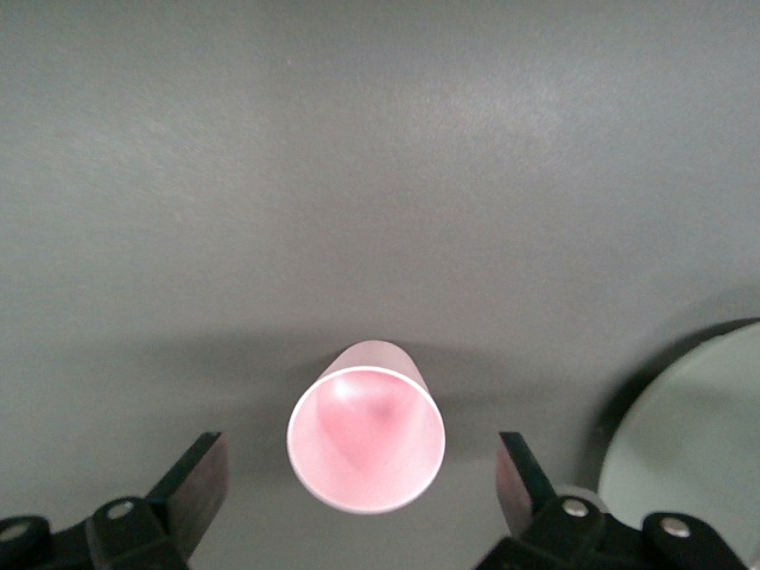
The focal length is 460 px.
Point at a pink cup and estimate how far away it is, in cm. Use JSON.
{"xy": [365, 428], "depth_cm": 29.0}
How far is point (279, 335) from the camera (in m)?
0.300
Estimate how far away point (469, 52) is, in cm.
27.3
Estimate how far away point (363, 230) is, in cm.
28.9
